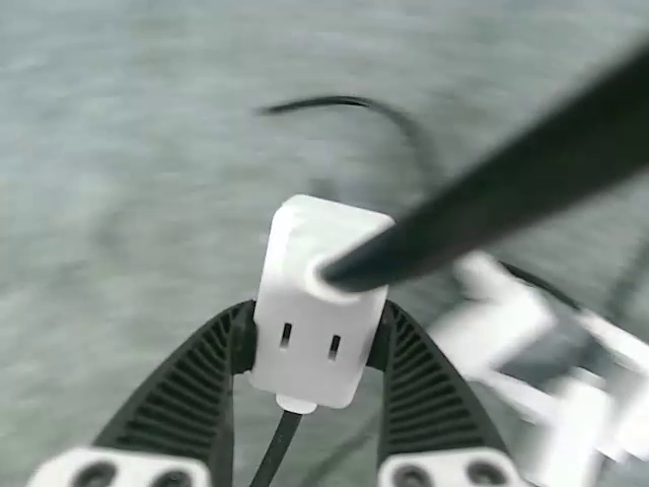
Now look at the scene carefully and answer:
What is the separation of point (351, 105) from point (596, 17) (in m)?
0.138

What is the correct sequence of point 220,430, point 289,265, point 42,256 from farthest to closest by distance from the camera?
1. point 42,256
2. point 289,265
3. point 220,430

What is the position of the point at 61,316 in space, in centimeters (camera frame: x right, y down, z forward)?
(-11.8, 3.6, 21.3)

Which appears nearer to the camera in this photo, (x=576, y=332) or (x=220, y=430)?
(x=220, y=430)

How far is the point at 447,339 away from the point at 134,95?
0.609 feet

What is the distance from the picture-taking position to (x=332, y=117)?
224 millimetres

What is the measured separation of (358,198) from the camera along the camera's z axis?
224 millimetres

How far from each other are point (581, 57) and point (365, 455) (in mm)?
227

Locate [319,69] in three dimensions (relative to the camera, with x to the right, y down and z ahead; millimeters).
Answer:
(0, -82, 224)

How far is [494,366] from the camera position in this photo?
0.215 m

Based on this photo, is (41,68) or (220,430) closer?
(220,430)

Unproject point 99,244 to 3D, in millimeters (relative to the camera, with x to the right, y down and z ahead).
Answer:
(-102, 2, 215)

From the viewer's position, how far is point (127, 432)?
0.081 m

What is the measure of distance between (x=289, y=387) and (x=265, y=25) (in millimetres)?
175

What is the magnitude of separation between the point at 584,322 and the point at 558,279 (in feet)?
0.081

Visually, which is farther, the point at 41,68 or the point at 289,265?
the point at 41,68

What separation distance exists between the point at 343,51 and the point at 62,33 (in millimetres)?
132

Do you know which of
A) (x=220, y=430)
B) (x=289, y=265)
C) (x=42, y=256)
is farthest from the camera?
(x=42, y=256)

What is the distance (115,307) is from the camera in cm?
21.5

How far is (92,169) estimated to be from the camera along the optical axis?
0.215 m

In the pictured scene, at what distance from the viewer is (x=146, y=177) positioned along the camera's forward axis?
217mm

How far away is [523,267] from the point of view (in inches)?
9.12

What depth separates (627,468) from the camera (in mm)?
234
